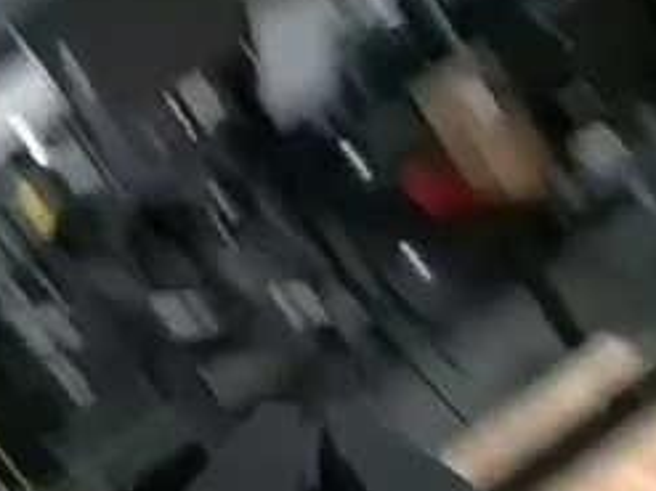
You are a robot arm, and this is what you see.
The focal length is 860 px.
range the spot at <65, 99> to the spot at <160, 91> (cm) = 41
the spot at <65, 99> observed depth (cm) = 366
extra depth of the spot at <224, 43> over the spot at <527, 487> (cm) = 297
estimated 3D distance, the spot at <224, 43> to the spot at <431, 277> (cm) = 136
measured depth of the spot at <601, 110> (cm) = 246
